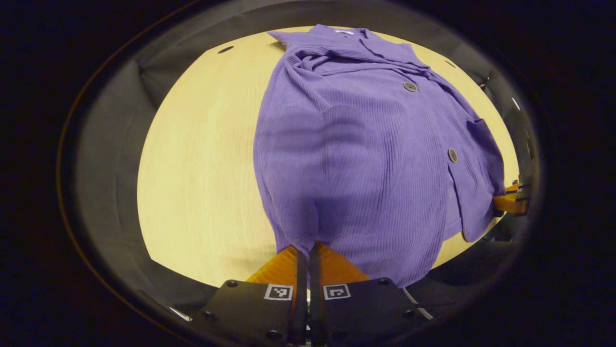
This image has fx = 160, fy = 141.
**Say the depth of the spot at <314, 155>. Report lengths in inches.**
Approximately 6.1in

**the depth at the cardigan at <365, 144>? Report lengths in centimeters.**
Approximately 15.4cm

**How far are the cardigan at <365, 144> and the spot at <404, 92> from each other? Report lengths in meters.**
Approximately 0.142m

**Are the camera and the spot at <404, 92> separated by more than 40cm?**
No

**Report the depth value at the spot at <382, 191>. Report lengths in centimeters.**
Approximately 14.1cm

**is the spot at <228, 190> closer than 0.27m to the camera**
Yes

